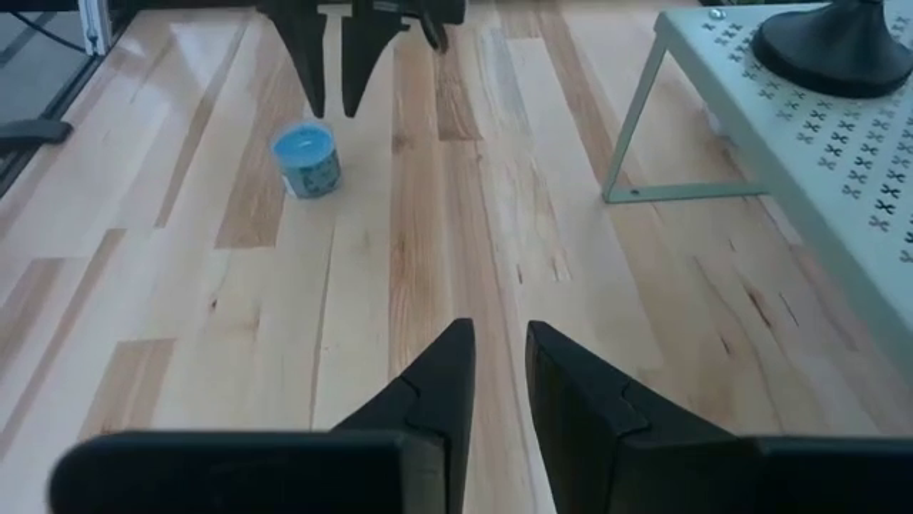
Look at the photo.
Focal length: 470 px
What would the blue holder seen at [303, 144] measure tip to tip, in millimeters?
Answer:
59 mm
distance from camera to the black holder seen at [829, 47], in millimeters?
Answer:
214 mm
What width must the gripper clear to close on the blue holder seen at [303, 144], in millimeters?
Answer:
42 mm
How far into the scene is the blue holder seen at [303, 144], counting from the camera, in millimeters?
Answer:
364 mm
